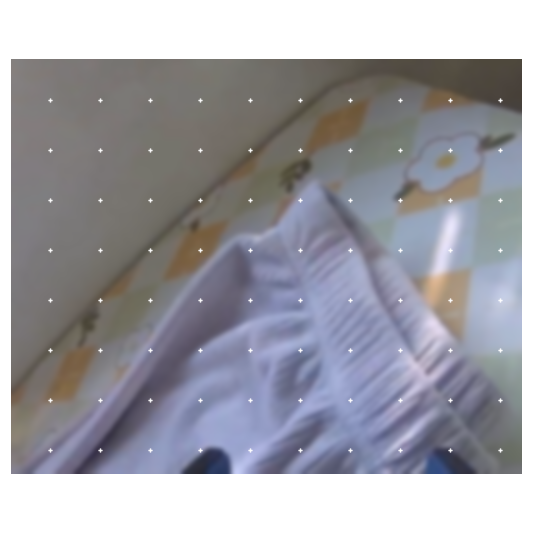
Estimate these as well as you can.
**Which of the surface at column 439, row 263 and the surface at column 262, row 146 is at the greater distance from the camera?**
The surface at column 262, row 146 lies farther out.

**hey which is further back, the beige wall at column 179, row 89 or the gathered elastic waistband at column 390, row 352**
The beige wall is more distant.

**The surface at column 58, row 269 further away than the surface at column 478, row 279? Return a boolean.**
True

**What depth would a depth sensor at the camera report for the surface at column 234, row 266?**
31.4cm, roughly.

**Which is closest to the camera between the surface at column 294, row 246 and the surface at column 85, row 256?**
The surface at column 294, row 246 is nearer.

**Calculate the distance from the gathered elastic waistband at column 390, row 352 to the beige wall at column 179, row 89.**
Somewhere around 34.1cm.

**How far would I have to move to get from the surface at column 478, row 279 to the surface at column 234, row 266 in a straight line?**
Roughly 13.1cm in a straight line.

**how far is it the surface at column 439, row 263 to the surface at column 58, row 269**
Looks like 35.8cm.

